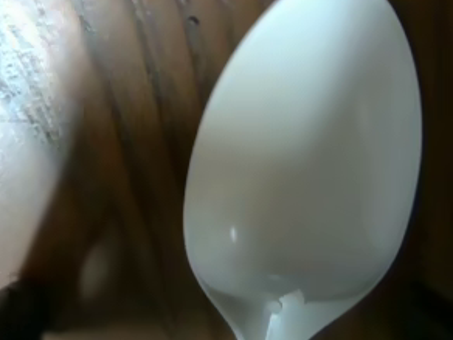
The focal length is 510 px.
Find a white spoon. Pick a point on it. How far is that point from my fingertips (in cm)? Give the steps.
Where the fingertips would meet: pixel (207, 308), depth ≈ 9.5 cm
White spoon: pixel (303, 174), depth ≈ 8.4 cm
Ahead = object depth − fingertip depth = 8.4 − 9.5 = -1.1 cm
Right of the fingertips ≈ 1.6 cm
Down from the fingertips ≈ -2.6 cm
Total distance = √(ahead² + right² + down²) = √((-1.1)² + 1.6² + (-2.6)²) = 3.2 cm
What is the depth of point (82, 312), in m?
0.096
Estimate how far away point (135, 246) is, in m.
0.090
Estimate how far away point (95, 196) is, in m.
0.086
